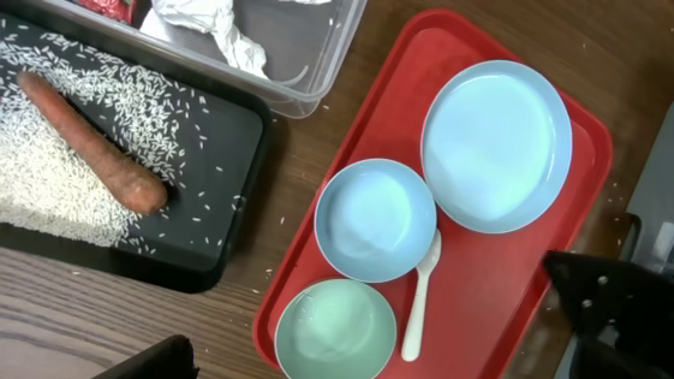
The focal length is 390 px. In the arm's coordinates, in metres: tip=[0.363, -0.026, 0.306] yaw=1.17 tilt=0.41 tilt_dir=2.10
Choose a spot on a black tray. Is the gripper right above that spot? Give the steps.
Black tray: at (183, 266)
Going straight down, the gripper lands at: (307, 213)
Offset right in the picture ~ -0.118 m
Offset up in the picture ~ -0.051 m
Picture right, in the arm's axes = (cos(yaw), sin(yaw)) = (cos(1.17), sin(1.17)) = (0.390, 0.921)
Picture up, in the arm's axes = (-sin(yaw), cos(yaw)) = (-0.921, 0.390)
Move = offset right * picture right + offset up * picture up = -0.118 * (0.390, 0.921) + (-0.051) * (-0.921, 0.390) = (0.001, -0.129) m
Goal = tip + move = (0.363, -0.026) + (0.001, -0.129) = (0.364, -0.155) m
Distance to move = sqrt(0.001**2 + (-0.129)**2) = 0.129 m
Lined up (within 0.02 m)? 0.129 >= 0.02, so no
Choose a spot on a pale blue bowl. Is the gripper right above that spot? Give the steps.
Pale blue bowl: at (375, 211)
Going straight down, the gripper lands at: (307, 213)
Offset right in the picture ~ 0.071 m
Offset up in the picture ~ 0.000 m
Picture right, in the arm's axes = (cos(yaw), sin(yaw)) = (cos(1.17), sin(1.17)) = (0.390, 0.921)
Picture up, in the arm's axes = (-sin(yaw), cos(yaw)) = (-0.921, 0.390)
Move = offset right * picture right + offset up * picture up = 0.071 * (0.390, 0.921) + 0.000 * (-0.921, 0.390) = (0.028, 0.065) m
Goal = tip + move = (0.363, -0.026) + (0.028, 0.065) = (0.391, 0.039) m
Distance to move = sqrt(0.028**2 + 0.065**2) = 0.071 m
Lined up (within 0.02 m)? 0.071 >= 0.02, so no
